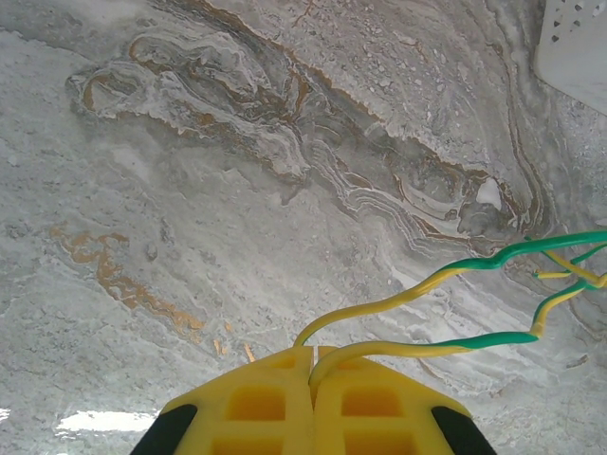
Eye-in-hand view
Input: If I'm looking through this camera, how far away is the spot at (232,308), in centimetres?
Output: 17.0 centimetres
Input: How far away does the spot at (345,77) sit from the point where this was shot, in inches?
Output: 7.5 inches
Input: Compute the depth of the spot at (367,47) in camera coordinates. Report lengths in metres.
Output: 0.194 metres
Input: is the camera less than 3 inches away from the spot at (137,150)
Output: no
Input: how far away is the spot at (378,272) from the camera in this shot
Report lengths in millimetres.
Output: 199 millimetres
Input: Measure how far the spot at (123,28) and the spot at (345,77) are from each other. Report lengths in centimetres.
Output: 10.2 centimetres
